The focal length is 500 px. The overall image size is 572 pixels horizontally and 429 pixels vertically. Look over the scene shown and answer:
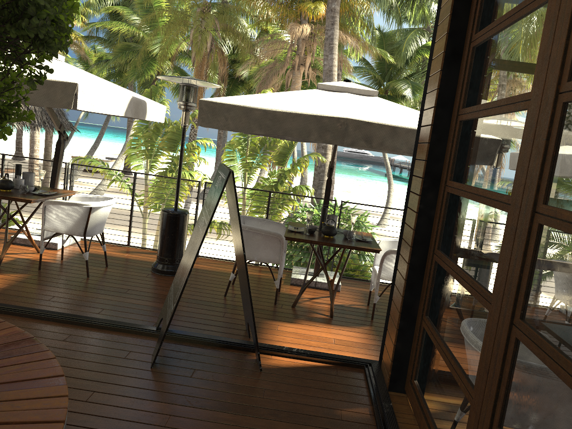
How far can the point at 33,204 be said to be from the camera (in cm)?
1921

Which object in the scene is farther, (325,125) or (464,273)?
(325,125)

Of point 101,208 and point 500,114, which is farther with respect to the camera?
point 101,208

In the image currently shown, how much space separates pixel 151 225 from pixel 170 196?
25.0 ft

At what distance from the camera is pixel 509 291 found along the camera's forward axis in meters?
2.00

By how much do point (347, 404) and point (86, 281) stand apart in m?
2.97

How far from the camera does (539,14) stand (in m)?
2.15

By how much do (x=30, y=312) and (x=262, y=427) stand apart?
221 cm

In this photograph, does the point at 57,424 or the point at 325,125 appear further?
the point at 325,125

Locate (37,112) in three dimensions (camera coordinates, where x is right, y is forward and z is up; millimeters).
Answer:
(-8461, 16878, 3152)

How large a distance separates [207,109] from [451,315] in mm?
2375

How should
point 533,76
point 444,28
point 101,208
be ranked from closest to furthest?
point 533,76, point 444,28, point 101,208

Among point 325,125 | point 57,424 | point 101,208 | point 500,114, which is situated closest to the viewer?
point 57,424

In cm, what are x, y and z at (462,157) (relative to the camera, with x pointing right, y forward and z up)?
(105, 295, 29)

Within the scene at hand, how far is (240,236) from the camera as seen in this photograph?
3381 millimetres

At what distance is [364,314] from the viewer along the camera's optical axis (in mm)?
5058

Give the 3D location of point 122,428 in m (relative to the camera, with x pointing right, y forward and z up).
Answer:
(-0.88, 2.66, -1.20)

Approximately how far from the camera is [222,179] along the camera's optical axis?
11.4 feet

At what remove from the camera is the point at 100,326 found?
386cm

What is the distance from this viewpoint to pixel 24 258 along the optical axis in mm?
5408

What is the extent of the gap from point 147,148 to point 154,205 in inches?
58.3

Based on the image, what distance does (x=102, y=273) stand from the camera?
523 centimetres

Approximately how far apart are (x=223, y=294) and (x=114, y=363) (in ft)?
6.04
